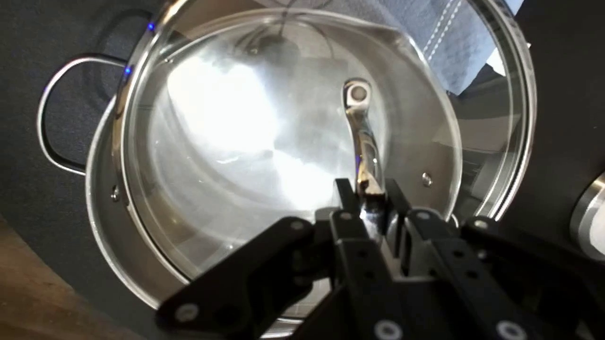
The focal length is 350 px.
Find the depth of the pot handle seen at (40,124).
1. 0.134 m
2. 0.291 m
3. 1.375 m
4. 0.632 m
2
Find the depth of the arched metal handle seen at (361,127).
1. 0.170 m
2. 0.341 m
1
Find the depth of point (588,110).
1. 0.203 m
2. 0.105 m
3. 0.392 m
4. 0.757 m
3
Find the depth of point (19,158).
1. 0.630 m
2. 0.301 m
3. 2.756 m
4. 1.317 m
2
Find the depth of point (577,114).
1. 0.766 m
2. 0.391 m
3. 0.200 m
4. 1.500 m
2
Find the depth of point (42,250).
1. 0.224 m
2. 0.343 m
2
